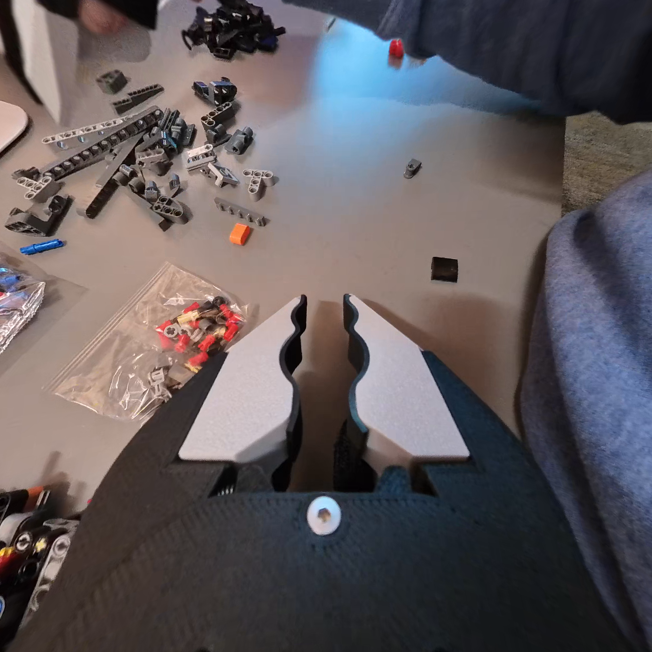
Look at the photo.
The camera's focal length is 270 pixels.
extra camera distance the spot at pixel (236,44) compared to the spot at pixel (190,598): 234 mm
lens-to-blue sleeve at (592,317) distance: 134 mm
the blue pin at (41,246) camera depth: 187 mm
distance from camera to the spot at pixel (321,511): 52 mm
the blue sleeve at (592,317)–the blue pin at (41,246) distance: 333 mm
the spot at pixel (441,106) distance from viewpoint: 244 mm
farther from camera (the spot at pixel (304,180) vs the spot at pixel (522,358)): the spot at pixel (304,180)
